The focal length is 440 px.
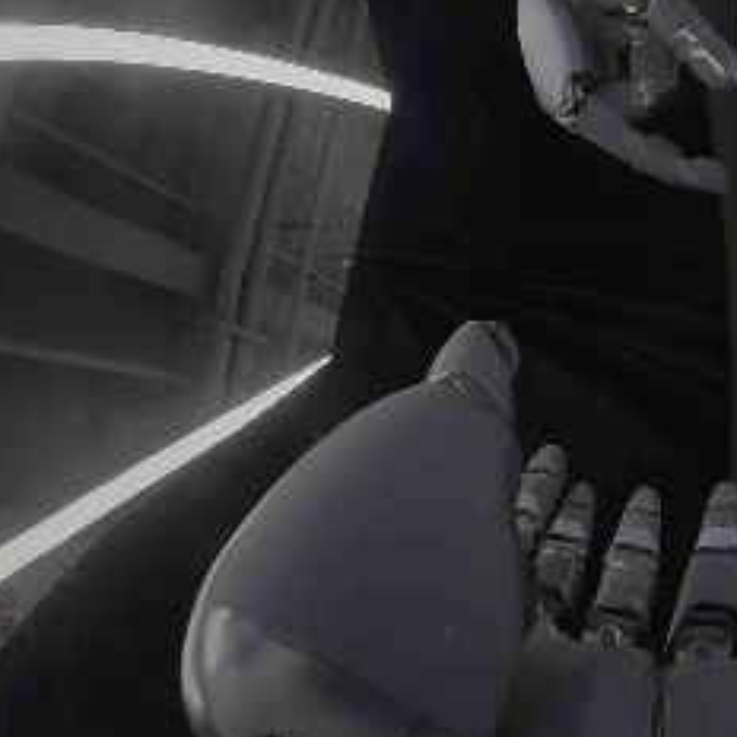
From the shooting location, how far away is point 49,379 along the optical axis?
5.934ft

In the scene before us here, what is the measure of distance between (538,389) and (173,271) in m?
1.83

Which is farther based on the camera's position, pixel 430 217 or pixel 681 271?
pixel 430 217

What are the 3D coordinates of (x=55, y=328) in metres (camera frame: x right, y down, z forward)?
(-1.476, -0.134, 1.781)

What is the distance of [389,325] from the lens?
4.277 feet

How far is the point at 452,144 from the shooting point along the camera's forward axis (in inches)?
55.71

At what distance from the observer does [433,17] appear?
1.30m

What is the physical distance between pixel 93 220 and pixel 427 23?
1.54 meters

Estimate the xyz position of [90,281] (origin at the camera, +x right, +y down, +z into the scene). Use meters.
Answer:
(-1.338, -0.318, 1.865)

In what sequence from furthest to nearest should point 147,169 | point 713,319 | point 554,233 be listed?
point 147,169 > point 554,233 > point 713,319

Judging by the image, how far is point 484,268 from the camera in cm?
117.9

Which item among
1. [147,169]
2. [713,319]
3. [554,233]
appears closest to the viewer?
[713,319]

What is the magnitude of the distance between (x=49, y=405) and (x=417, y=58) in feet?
6.75

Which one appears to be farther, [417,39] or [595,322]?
[417,39]

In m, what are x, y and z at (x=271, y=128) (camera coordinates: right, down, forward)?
(-0.551, -1.041, 2.242)

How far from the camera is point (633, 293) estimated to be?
0.90 m

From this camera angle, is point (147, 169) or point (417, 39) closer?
point (417, 39)

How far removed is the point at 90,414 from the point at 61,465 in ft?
0.85

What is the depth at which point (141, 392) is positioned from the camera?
7.254 feet

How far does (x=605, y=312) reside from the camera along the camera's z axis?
0.93m

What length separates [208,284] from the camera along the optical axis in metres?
2.26

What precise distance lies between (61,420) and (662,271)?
8.119ft

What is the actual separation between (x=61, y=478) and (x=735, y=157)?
2580mm
